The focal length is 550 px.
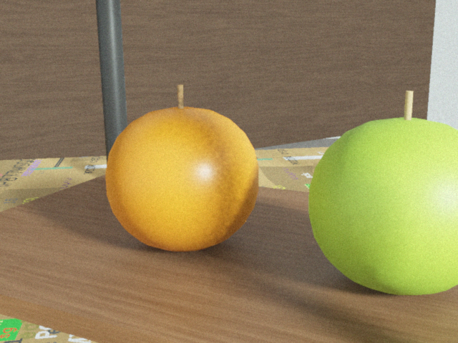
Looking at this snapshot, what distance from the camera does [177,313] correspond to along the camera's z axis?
192 millimetres

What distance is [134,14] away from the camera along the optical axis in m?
3.729

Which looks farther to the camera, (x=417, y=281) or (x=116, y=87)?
(x=116, y=87)

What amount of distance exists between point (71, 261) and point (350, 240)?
0.400ft

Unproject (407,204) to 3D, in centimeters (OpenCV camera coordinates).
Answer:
(5.6, 1.0, 17.2)

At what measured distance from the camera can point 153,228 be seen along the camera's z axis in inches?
8.72

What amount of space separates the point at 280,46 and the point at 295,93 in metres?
0.416

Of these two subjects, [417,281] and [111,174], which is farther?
[111,174]

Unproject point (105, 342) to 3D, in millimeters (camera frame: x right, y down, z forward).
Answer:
(-42, 59, 188)

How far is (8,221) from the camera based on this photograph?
0.947 ft

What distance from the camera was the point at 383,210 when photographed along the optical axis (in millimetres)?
174

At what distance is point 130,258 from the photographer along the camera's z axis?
24.0 cm

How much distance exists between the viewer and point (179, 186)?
0.213 m

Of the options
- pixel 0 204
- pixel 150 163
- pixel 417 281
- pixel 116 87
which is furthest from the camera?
pixel 116 87

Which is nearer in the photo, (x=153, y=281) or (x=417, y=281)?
(x=417, y=281)

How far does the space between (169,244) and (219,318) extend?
0.050 metres

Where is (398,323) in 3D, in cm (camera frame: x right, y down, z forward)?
(5.7, 5.1, 18.3)

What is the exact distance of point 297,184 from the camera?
384 mm

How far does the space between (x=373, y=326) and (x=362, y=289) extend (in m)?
0.027

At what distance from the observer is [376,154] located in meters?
0.181

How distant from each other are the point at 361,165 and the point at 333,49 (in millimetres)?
4735

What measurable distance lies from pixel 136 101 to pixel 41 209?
11.917 feet

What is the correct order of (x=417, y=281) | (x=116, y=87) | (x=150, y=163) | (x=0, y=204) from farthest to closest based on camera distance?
(x=116, y=87)
(x=0, y=204)
(x=150, y=163)
(x=417, y=281)
